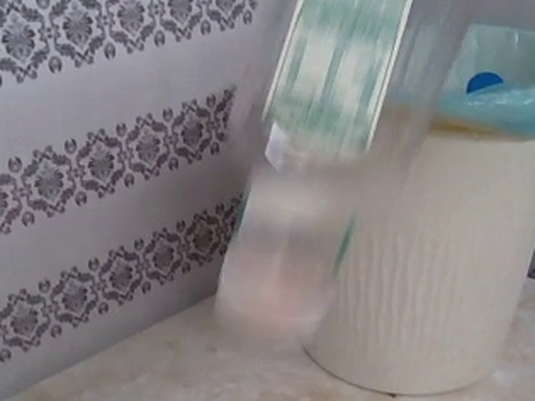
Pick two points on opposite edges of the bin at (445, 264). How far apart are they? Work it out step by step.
Actual size ≈ 36.9 cm
Edges: (386, 393), (530, 30)
Size in the image = √((530 - 386)² + (393 - 30)²) = 391 px
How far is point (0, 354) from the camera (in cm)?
68.3
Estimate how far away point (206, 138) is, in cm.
75.8
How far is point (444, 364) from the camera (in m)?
0.627
